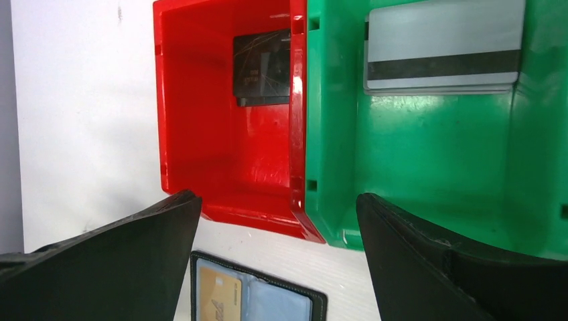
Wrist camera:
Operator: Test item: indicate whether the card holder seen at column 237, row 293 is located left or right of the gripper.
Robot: left
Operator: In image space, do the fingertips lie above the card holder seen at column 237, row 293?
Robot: yes
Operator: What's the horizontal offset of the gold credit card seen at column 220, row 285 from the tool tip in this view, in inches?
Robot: 2.5 in to the left
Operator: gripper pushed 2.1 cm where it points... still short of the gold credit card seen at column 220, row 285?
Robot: no
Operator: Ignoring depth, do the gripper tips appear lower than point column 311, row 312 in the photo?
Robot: no
